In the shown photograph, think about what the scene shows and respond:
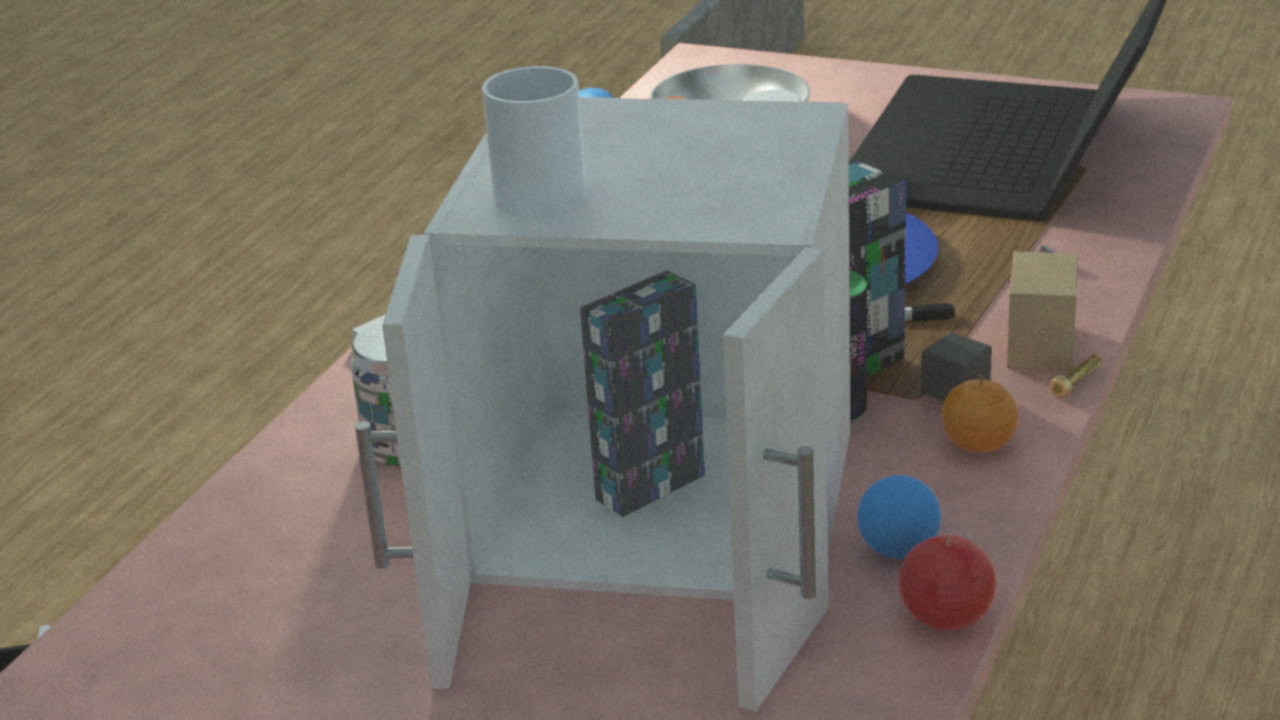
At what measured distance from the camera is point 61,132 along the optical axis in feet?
15.277

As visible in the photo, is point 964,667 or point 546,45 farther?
point 546,45

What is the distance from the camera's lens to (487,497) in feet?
5.445

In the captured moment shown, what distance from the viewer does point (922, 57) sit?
475.8 cm

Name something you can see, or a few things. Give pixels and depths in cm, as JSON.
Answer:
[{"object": "plug", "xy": [930, 312], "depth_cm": 196.2}, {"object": "ball", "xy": [898, 515], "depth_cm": 159.4}]

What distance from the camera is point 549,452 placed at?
1.788 meters

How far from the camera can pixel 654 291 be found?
1.642 meters

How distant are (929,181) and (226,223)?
2.286m

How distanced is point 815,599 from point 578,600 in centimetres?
19.3

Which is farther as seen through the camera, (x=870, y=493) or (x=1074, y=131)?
(x=1074, y=131)

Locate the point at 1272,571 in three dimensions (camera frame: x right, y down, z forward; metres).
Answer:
(0.914, 0.306, 2.946)

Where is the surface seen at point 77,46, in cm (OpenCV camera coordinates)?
(-142.0, -79.1, 514.7)

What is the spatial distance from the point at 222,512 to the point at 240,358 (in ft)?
6.447

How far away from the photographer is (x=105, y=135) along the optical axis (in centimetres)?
462.6

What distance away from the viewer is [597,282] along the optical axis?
69.92 inches

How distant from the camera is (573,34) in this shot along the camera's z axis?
5020mm

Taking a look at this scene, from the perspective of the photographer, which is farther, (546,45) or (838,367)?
(546,45)

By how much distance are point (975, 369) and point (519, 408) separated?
16.15 inches
